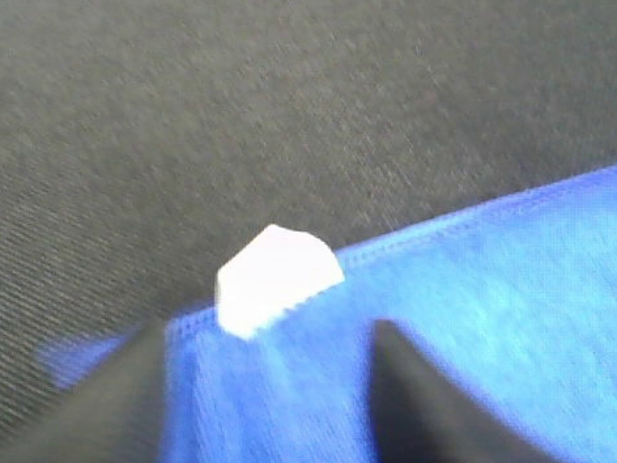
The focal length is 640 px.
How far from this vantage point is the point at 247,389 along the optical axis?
169 mm

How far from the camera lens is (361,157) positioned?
0.215 meters

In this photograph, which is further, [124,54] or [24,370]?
[124,54]

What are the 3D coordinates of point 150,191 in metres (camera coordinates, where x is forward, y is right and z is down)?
(0.210, -0.052, -0.013)

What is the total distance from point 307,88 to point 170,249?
8.2cm

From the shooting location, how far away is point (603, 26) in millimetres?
248

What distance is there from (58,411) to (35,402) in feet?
0.314

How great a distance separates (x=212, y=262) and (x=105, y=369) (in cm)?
9.8

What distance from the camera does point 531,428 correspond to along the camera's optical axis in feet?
0.531

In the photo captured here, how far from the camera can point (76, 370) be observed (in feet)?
0.569

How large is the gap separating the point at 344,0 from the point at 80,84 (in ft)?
0.371

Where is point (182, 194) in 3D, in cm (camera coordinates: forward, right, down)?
(20.9, -4.1, -1.2)

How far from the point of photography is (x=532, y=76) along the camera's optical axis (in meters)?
0.234

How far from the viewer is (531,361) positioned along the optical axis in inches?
6.74

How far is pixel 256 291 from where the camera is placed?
185 millimetres

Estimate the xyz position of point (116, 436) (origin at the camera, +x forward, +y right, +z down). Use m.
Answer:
(0.091, -0.027, 0.029)

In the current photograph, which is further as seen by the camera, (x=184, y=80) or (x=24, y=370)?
(x=184, y=80)

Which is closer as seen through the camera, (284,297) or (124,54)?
(284,297)

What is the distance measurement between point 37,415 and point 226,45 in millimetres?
154

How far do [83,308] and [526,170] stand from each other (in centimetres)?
14.2

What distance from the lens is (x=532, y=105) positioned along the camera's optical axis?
22.5cm
